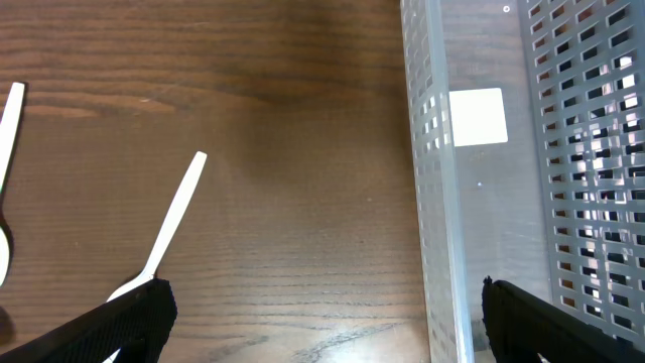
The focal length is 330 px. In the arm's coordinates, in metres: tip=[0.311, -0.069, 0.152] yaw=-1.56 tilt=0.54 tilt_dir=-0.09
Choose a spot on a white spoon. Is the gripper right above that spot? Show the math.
White spoon: at (10, 121)
Where the gripper would land: (310, 241)
Offset right in the image ≈ -0.234 m
Offset up in the image ≈ 0.092 m
Image right, in the arm's axes = (cos(yaw), sin(yaw)) = (cos(-1.56), sin(-1.56)) = (0.011, -1.000)
Image up, in the arm's axes = (-sin(yaw), cos(yaw)) = (1.000, 0.011)
Move = offset right × image right + offset up × image up = -0.234 × (0.011, -1.000) + 0.092 × (1.000, 0.011) = (0.089, 0.235) m
Goal = tip + move = (0.311, -0.069) + (0.089, 0.235) = (0.400, 0.166) m
Length of the move = √(0.089² + 0.235²) = 0.251 m
Lined up (within 0.02 m)? 0.251 ≥ 0.02, so no
